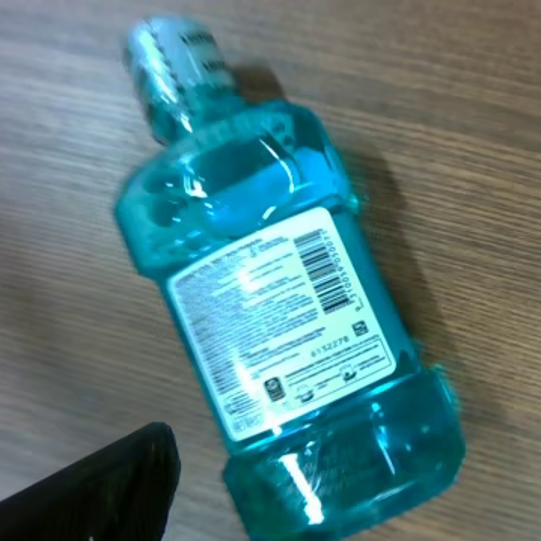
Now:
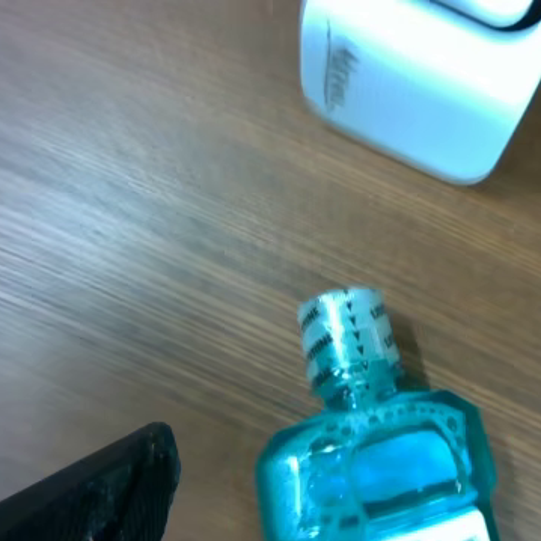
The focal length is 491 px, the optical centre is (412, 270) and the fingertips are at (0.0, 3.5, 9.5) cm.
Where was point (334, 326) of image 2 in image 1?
[147, 60]
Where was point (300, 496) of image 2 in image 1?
[148, 224]
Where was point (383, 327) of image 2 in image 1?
[204, 54]
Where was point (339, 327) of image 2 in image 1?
[151, 59]
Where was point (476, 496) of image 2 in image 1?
[324, 197]
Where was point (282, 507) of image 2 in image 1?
[138, 238]
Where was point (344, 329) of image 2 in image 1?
[154, 60]
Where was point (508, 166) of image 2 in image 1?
out of view
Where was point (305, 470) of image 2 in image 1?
[145, 200]
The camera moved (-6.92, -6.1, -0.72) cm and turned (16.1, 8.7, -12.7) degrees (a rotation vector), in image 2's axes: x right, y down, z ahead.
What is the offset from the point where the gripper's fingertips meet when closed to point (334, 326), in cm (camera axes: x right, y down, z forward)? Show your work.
Same point in image 1: (147, 60)
Lens distortion: small
With the camera's turn undone = (147, 60) rotated by (-16.1, -8.7, 12.7) degrees = (113, 138)
Disparity in x = 113 - 334 = -221 px
Pixels from centre = 113 - 412 = -299 px
Depth = (focal length * move right - pixels from centre * move ahead) / disparity = (491 * (-6.92) - (-299) * (-0.72)) / (-221) = (-3397.72 - 215.28) / (-221) = -3613 / (-221) = 16.3 cm
Right of the camera = (x - centre x) * depth / focal length = (334 - 412) * 16.3 / 491 = -2.6 cm
Down from the camera = (y - centre y) * depth / focal length = (326 - 270) * 16.3 / 491 = 1.9 cm
From the fingertips = (right, down, depth) - fingertips = (-2.6, 1.9, 16.3) - (0.0, 3.5, 9.5) = (-2.6, -1.6, 6.8) cm
Between the fingers? no
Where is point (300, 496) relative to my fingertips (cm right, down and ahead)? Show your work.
Same point in image 1: (148, 224)
Lens distortion: small
With the camera's turn undone = (148, 224) rotated by (-16.1, -8.7, 12.7) degrees = (47, 293)
Disparity in x = 47 - 300 = -253 px
Pixels from centre = 47 - 412 = -365 px
Depth = (focal length * move right - pixels from centre * move ahead) / disparity = (491 * (-6.92) - (-365) * (-0.72)) / (-253) = (-3397.72 - 262.8) / (-253) = -3660.52 / (-253) = 14.5 cm
Right of the camera = (x - centre x) * depth / focal length = (300 - 412) * 14.5 / 491 = -3.3 cm
Down from the camera = (y - centre y) * depth / focal length = (496 - 270) * 14.5 / 491 = 6.7 cm
From the fingertips = (right, down, depth) - fingertips = (-3.3, 6.7, 14.5) - (0.0, 3.5, 9.5) = (-3.3, 3.2, 5.0) cm
Between the fingers? no
